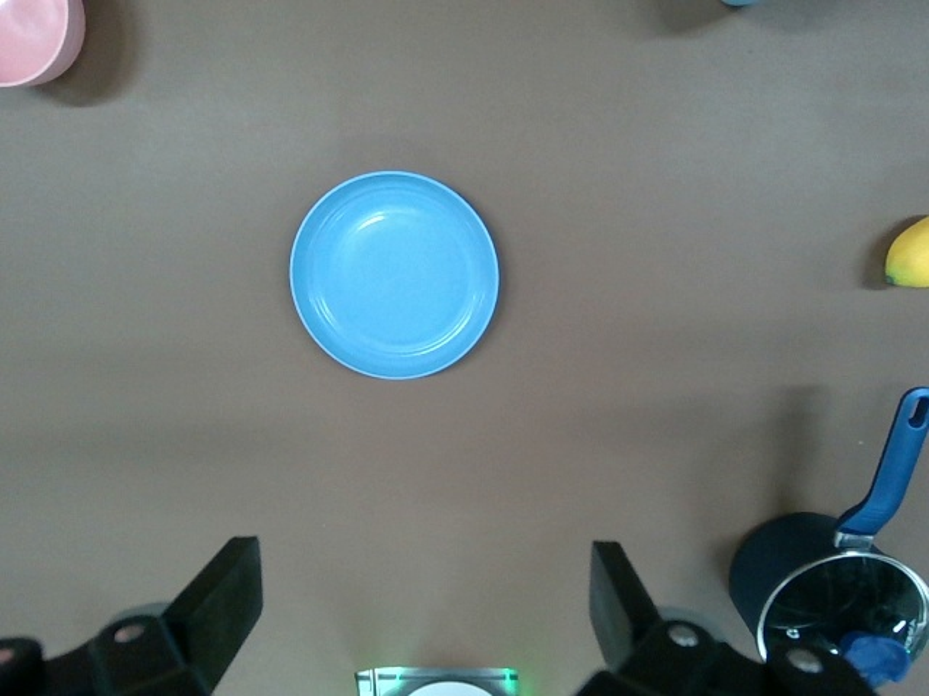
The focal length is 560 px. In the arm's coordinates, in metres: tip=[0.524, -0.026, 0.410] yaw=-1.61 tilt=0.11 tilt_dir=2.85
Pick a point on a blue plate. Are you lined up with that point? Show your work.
Blue plate: pixel (395, 274)
Spot straight below the gripper: (464, 319)
Error right in the image ≈ -0.067 m
Error up in the image ≈ 0.044 m
Image right, in the arm's axes = (cos(yaw), sin(yaw)) = (cos(-1.61), sin(-1.61)) = (-0.039, -0.999)
Image up, in the arm's axes = (-sin(yaw), cos(yaw)) = (0.999, -0.039)
Move = error right × image right + error up × image up = -0.067 × (-0.039, -0.999) + 0.044 × (0.999, -0.039) = (0.047, 0.065) m
Goal = tip + move = (0.524, -0.026) + (0.047, 0.065) = (0.571, 0.039) m
Distance to move = √(0.047² + 0.065²) = 0.080 m
Lined up (within 0.02 m)? 0.080 ≥ 0.02, so no
